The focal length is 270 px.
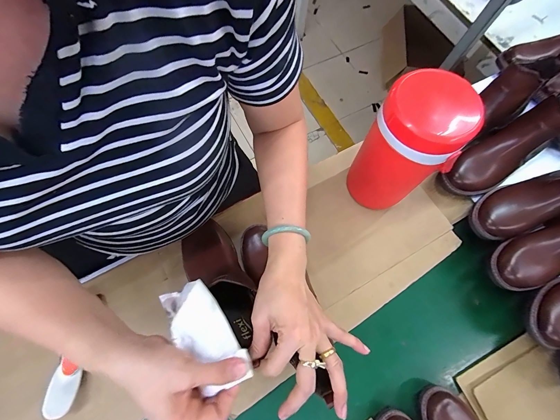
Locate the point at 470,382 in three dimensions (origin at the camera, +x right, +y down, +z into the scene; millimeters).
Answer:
(338, 306, 478)

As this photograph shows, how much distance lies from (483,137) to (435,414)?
0.569 metres

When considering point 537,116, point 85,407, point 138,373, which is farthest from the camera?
point 537,116

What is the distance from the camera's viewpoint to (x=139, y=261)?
482 millimetres

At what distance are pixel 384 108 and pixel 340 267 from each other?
0.278 metres

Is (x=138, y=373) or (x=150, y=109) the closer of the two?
(x=150, y=109)

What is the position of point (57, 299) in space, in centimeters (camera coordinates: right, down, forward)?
(-22.6, 9.1, 27.3)

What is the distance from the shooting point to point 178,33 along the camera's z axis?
0.171 meters

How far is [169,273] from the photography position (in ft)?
1.607

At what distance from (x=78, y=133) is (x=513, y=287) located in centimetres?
64.7

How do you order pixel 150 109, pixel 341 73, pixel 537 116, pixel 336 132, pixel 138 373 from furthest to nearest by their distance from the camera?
pixel 341 73, pixel 336 132, pixel 537 116, pixel 138 373, pixel 150 109

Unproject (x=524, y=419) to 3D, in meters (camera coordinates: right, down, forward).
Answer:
(0.415, 0.357, 0.459)

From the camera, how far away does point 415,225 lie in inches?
20.89

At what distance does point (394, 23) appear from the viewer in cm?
154.0

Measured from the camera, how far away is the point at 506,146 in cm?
49.1

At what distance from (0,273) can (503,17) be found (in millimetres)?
1280

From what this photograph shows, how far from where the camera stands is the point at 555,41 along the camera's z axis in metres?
0.591

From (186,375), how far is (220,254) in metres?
0.211

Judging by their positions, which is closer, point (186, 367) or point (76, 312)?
point (186, 367)

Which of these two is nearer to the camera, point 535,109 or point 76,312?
point 76,312

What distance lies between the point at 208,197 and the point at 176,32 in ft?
0.879

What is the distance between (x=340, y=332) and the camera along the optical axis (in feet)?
1.019

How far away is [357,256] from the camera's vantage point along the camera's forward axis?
50.5 centimetres
